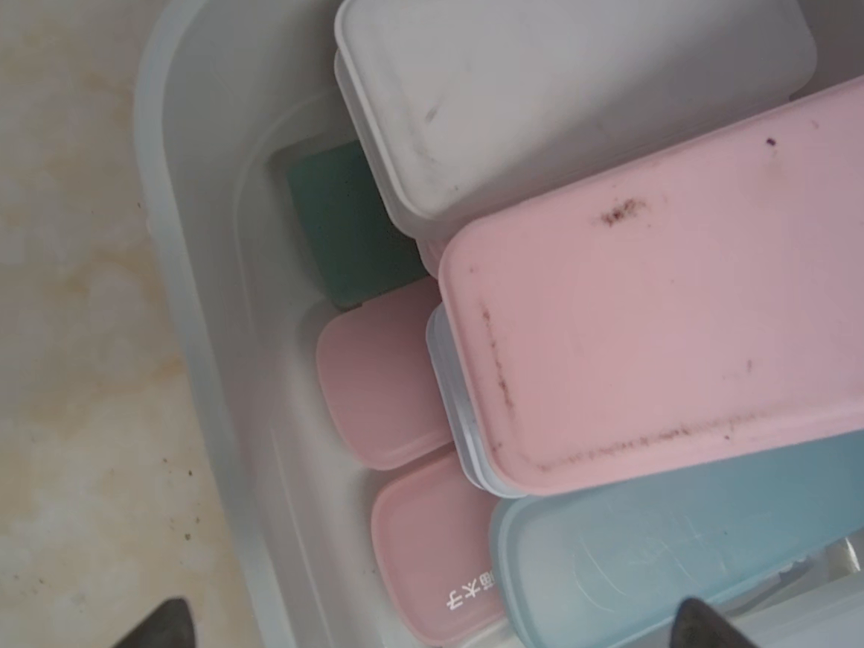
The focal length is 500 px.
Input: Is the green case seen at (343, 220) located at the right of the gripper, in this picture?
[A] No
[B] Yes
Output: A
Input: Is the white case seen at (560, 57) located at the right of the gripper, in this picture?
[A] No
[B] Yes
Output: B
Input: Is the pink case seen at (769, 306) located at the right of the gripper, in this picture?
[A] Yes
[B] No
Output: A
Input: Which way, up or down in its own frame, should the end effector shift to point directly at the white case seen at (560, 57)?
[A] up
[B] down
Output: A
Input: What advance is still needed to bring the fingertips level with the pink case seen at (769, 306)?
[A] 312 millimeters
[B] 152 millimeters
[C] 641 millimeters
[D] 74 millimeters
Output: D
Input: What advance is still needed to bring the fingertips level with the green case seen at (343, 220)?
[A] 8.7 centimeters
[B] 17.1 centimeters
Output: B
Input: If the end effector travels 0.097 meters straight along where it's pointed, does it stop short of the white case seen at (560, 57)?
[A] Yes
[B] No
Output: A
